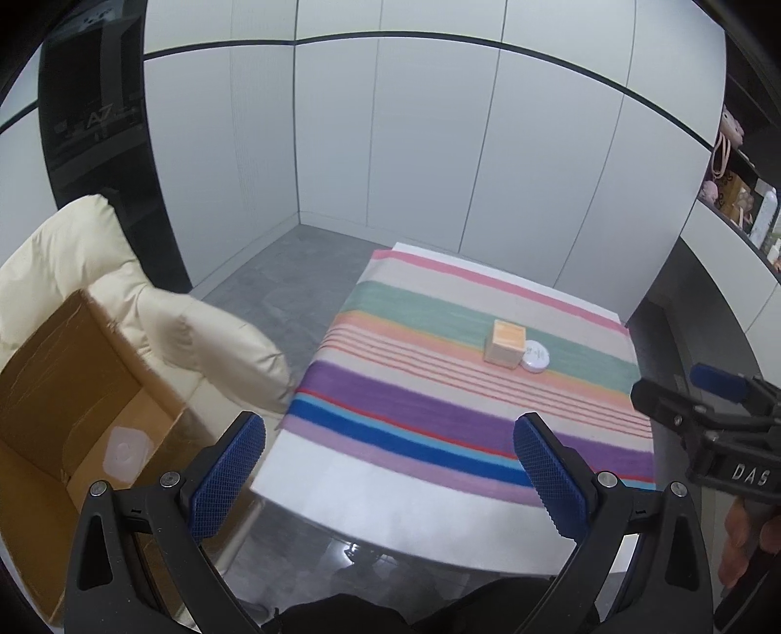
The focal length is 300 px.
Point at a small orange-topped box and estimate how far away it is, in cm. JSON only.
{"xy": [505, 343], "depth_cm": 39.8}
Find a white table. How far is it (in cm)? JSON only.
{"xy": [391, 503], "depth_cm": 28.7}
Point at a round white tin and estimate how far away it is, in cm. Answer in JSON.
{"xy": [536, 355], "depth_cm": 42.5}
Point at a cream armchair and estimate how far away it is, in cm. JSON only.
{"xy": [195, 342], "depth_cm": 36.2}
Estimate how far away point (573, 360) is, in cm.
44.4
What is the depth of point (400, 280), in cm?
54.3
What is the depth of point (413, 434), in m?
0.346
